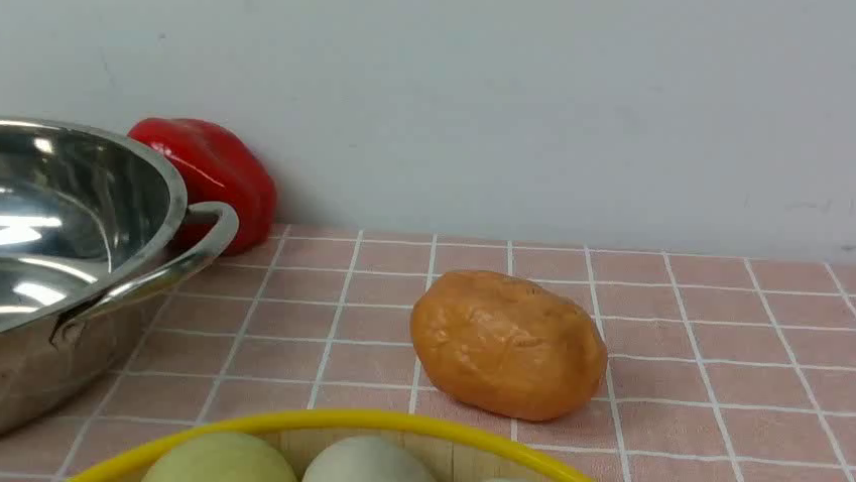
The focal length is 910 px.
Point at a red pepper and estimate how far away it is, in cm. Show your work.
Location: (224, 173)
Endpoints: (170, 119), (266, 238)
Size in pixels = √((266 - 170)² + (238 - 119)²) = 153 px
Real size ≈ 8.6 cm
Distance from the camera = focal length × real size / size in pixels = 910 × 8.6 / 153 = 51.2 cm
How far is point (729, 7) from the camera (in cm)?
48.7
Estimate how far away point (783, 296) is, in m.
0.519
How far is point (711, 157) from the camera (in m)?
0.536
